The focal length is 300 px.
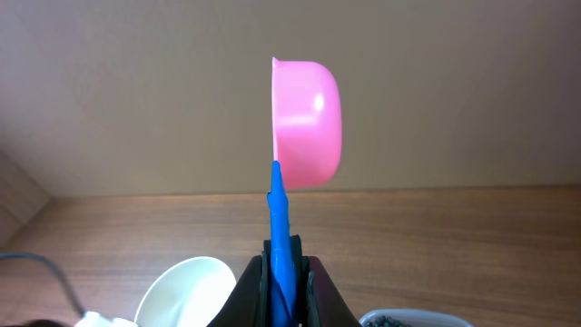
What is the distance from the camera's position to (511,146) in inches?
20.66

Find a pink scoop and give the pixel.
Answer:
[309,123]

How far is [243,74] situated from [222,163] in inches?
9.73

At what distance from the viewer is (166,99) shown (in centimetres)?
60.6

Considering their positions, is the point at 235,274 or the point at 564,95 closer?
the point at 564,95

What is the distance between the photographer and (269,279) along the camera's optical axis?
0.264 feet

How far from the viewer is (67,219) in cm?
86.5

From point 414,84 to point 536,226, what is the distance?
0.33 m

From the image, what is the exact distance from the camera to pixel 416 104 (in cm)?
50.6

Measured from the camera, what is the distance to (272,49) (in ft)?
1.61

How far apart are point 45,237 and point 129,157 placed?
365 millimetres

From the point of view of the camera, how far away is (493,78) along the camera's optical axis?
1.483 ft

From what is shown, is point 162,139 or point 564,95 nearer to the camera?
point 564,95

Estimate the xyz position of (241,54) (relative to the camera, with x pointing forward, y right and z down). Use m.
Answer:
(0.506, -0.078, -0.188)

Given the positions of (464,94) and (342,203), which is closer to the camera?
(464,94)

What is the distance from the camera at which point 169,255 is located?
66.6 centimetres

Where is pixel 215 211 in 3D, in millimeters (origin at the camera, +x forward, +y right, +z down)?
(739, -180, 121)

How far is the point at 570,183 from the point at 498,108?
239 mm
